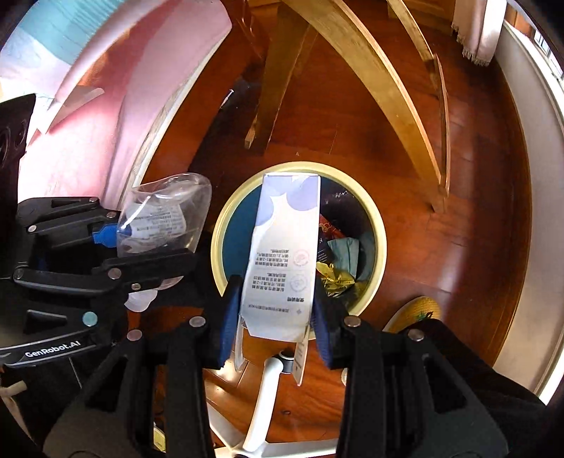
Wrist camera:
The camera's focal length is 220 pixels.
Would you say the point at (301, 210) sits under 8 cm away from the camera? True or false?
false
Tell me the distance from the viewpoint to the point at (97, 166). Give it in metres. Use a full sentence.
From the lens, the point at (97, 166) is about 0.275 m away.
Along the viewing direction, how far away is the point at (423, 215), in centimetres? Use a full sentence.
The point at (423, 215) is at a depth of 44.3 cm.
